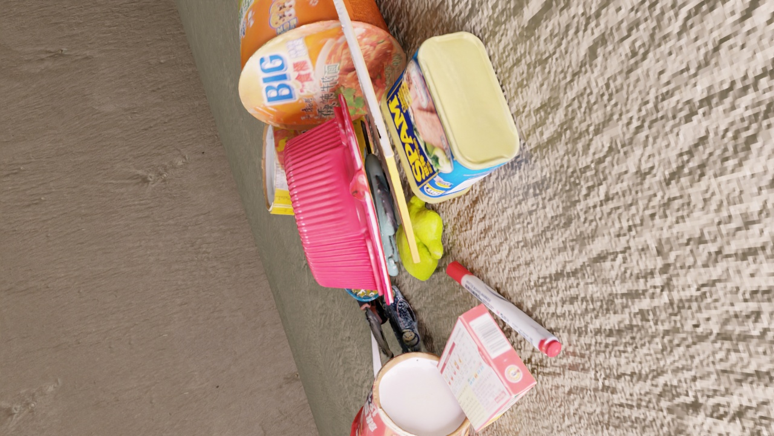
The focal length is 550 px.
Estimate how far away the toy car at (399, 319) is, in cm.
70.3
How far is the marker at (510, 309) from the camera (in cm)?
46.3
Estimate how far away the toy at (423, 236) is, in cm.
57.0
